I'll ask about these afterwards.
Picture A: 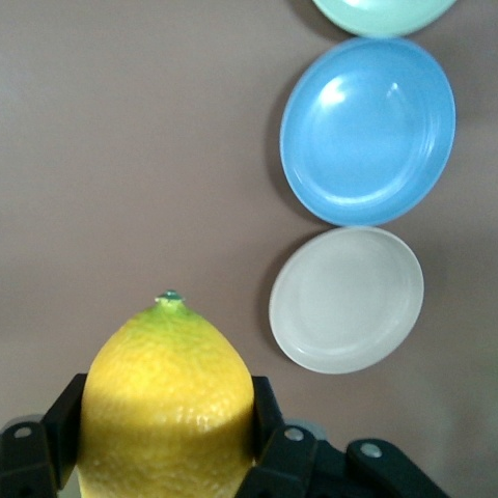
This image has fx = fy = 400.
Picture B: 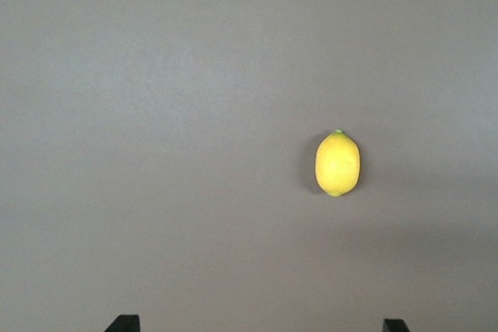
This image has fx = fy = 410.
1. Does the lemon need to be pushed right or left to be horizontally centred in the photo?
left
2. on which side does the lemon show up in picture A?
left
